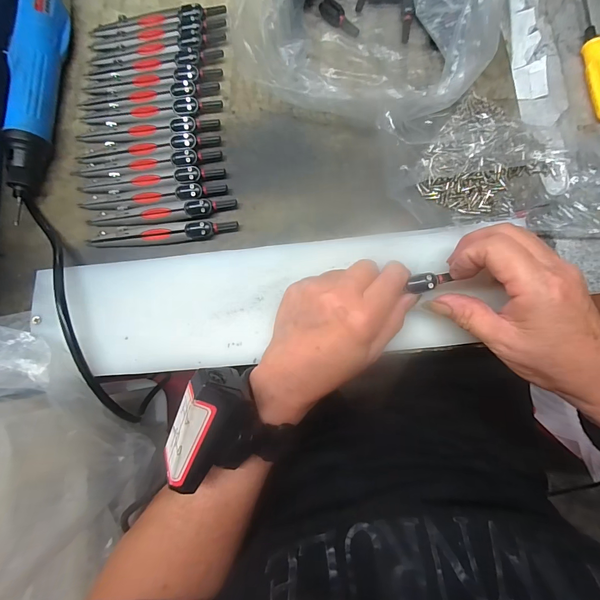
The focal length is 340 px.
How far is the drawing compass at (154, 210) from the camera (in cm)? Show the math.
Opposite edges: (88, 221), (237, 205)
True size across the line of sight ≈ 12.7 cm
Size in pixels = √((237 − 88)² + (221 − 205)²) = 150 px
Distance from the camera = focal length × true size ÷ size in pixels = 340 × 12.7 ÷ 150 = 28.8 cm
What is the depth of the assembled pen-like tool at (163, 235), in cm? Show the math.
Opposite edges: (88, 242), (239, 227)
True size across the line of sight ≈ 12.7 cm
Size in pixels = √((239 − 88)² + (242 − 227)²) = 152 px
Distance from the camera = focal length × true size ÷ size in pixels = 340 × 12.7 ÷ 152 = 28.4 cm
